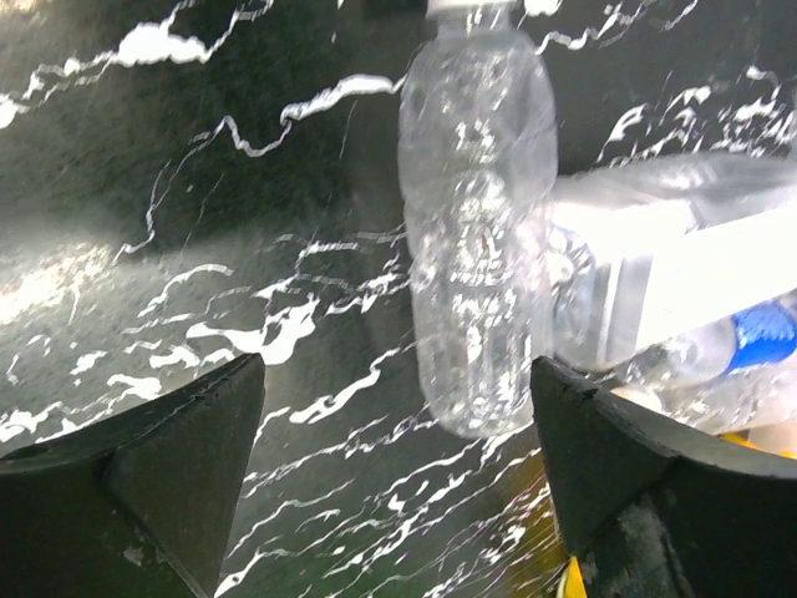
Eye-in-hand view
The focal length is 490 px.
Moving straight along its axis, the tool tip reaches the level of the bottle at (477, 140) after 8.5 cm.
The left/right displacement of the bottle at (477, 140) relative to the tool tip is 3.1 cm right.
